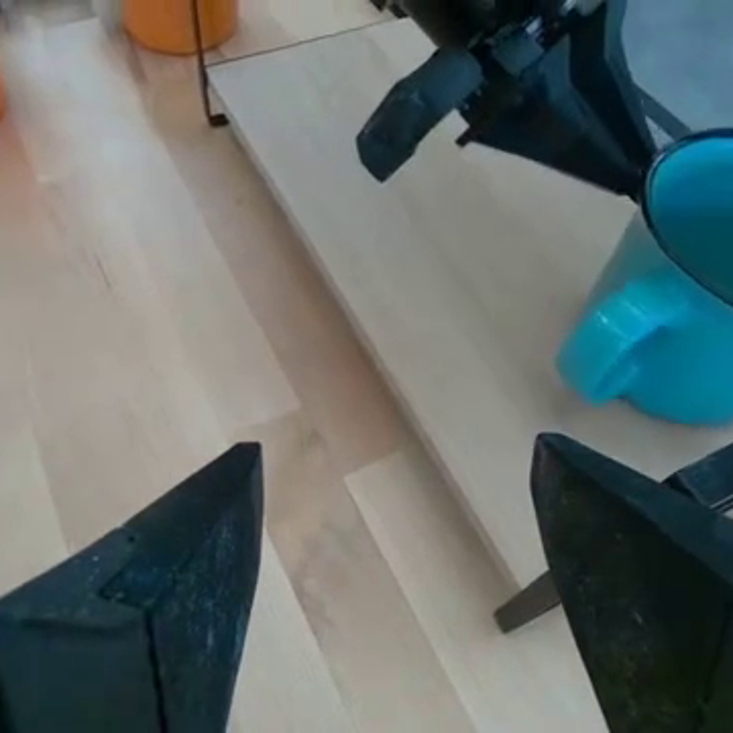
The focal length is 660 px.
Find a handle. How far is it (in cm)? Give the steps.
Pixel: (642, 308)
Opposite edges: (576, 389), (663, 278)
Size in the image = √((663 - 576)² + (389 - 278)²) = 141 px
Actual size ≈ 5.8 cm
Distance = focal length × actual size / size in the image = 660 × 5.8 / 141 = 27.1 cm
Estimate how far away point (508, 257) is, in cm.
38.4
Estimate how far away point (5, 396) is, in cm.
37.2
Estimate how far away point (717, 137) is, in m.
0.292
